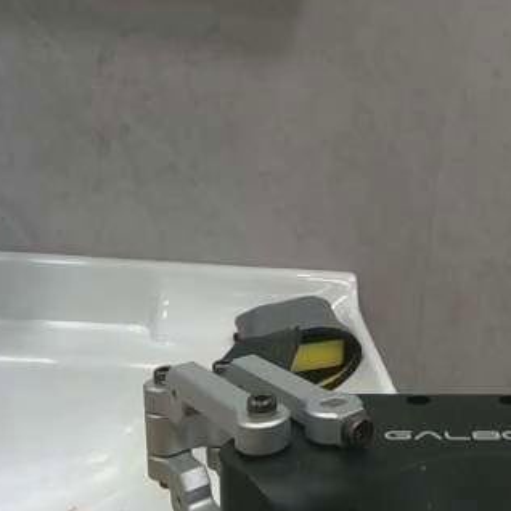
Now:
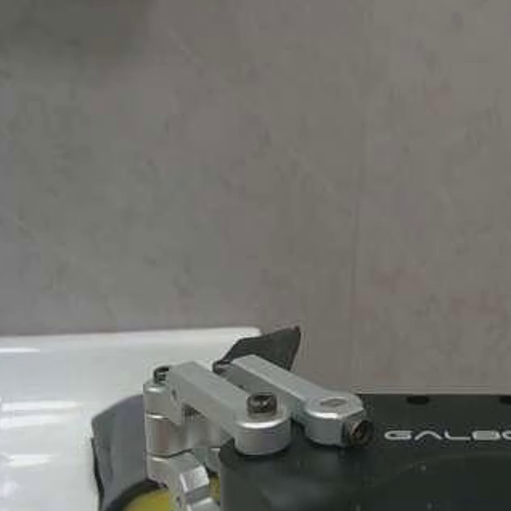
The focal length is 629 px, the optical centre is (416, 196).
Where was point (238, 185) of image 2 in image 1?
[348, 158]
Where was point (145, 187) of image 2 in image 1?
[280, 154]
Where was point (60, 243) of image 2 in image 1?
[215, 192]
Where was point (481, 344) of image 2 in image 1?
out of view
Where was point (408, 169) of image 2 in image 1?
[475, 155]
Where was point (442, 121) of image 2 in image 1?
[502, 119]
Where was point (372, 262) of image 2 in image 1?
[444, 228]
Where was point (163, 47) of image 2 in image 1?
[303, 51]
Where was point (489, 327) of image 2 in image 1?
out of view
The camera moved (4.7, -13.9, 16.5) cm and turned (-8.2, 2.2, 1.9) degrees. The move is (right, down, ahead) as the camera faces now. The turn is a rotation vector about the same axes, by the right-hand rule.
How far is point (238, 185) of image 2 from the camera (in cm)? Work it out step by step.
Same point in image 1: (348, 158)
Lens distortion: small
Without the rotation = (348, 158) rotated by (8.2, -2.2, -1.9) degrees = (319, 69)
Shift in y = 69 - 185 = -116 px
Pixels from centre = 69 - 196 = -127 px
Depth = (focal length * move down - pixels from centre * move ahead) / shift = (629 * (-13.9) - (-127) * 16.5) / (-116) = (-8743.1 - (-2095.5)) / (-116) = -6647.6 / (-116) = 57.3 cm
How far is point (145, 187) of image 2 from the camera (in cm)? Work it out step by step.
Same point in image 1: (280, 154)
Lens distortion: small
Without the rotation = (280, 154) rotated by (8.2, -2.2, -1.9) degrees = (249, 66)
Shift in y = 66 - 187 = -121 px
Pixels from centre = 66 - 196 = -130 px
Depth = (focal length * move down - pixels from centre * move ahead) / shift = (629 * (-13.9) - (-130) * 16.5) / (-121) = (-8743.1 - (-2145)) / (-121) = -6598.1 / (-121) = 54.5 cm
